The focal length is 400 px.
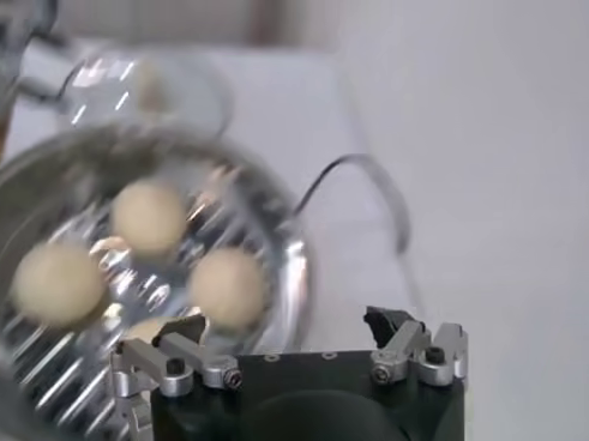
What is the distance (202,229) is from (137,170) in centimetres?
9.4

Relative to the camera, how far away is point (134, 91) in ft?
2.16

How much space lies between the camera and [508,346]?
43.3 centimetres

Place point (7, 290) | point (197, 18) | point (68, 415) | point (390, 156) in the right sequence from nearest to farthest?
1. point (68, 415)
2. point (7, 290)
3. point (390, 156)
4. point (197, 18)

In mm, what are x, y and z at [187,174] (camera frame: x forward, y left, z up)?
(425, 117, 50)

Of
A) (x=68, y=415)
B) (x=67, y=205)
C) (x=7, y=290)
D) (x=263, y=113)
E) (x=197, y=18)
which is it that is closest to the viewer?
(x=68, y=415)

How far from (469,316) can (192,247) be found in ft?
1.12

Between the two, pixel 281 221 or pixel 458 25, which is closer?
pixel 281 221

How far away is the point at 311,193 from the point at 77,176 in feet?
1.20

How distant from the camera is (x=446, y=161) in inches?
20.60

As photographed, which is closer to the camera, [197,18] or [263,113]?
[263,113]

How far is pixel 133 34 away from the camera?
1.00 meters

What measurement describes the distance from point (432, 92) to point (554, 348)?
34.0cm

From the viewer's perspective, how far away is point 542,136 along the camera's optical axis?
15.02 inches

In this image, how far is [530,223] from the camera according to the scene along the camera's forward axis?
39.8cm

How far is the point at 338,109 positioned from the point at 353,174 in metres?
0.15

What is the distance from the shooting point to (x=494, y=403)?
45.6 centimetres

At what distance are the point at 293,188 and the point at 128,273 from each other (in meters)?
0.34

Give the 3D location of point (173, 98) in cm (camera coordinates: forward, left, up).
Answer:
(67.8, 21.2, 21.2)

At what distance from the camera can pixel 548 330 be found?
15.07 inches

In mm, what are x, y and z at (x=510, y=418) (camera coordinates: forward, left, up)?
(433, -230, -213)

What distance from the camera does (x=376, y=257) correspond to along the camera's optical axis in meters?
0.63

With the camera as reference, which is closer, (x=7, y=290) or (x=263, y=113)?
(x=7, y=290)
